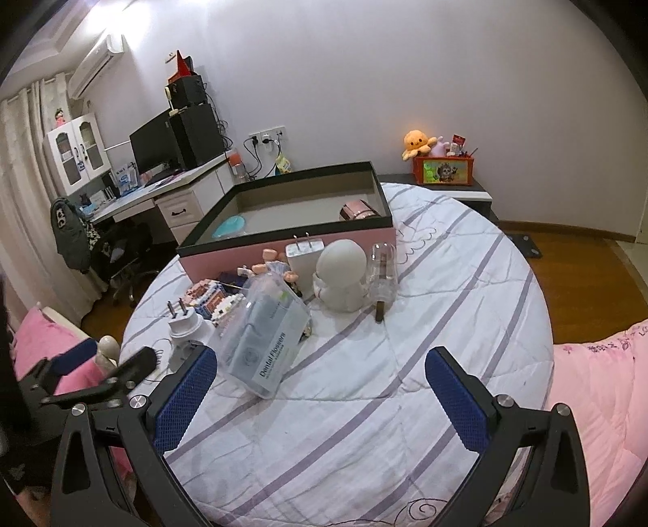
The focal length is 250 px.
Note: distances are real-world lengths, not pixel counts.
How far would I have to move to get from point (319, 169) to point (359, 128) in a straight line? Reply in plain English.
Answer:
Best guess: 1.063 meters.
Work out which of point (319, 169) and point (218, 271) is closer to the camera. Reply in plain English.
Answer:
Point (218, 271) is nearer.
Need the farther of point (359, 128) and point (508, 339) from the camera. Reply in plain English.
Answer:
Point (359, 128) is the farther one.
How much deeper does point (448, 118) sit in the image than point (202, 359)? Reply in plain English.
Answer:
My estimate is 0.978 meters.
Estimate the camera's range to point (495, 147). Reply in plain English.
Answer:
It's roughly 1.083 meters from the lens.
